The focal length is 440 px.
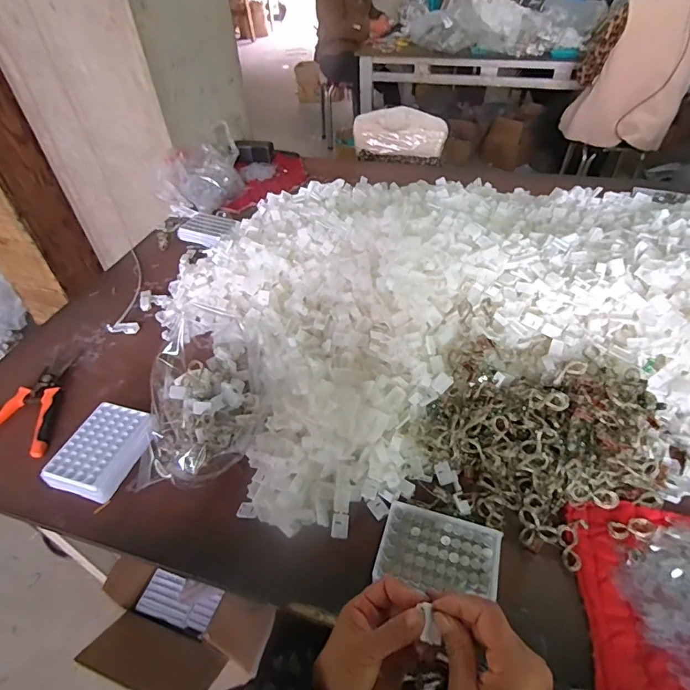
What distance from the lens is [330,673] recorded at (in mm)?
358

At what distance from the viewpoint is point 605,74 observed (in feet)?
6.276

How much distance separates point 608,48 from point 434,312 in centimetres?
199.7

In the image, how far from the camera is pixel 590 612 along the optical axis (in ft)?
1.511

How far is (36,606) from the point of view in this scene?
1.151 meters

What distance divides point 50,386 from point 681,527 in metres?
0.919

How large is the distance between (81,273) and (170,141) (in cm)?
60.2

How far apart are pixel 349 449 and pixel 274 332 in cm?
24.5

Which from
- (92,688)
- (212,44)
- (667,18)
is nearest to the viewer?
(92,688)

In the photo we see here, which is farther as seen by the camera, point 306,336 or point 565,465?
point 306,336

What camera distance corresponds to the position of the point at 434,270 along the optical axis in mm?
662

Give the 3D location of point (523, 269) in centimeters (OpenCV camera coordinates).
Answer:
(27.5, -11.6, 67.8)

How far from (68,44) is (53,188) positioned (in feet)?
1.391

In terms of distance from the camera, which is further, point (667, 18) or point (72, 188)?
point (667, 18)

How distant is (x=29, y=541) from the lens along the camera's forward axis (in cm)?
127.0

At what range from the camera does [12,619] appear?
1.131 meters

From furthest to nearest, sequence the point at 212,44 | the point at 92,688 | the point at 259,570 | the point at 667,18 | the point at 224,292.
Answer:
the point at 667,18, the point at 212,44, the point at 92,688, the point at 224,292, the point at 259,570

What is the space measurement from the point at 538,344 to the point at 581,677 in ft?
1.315

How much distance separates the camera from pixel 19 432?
2.193ft

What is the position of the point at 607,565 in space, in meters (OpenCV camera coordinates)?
(0.291, 0.244, 0.487)

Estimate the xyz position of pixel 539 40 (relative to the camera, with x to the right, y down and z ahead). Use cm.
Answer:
(99.8, -155.9, 225.0)

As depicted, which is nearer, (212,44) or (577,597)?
(577,597)

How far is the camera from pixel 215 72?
126.8cm
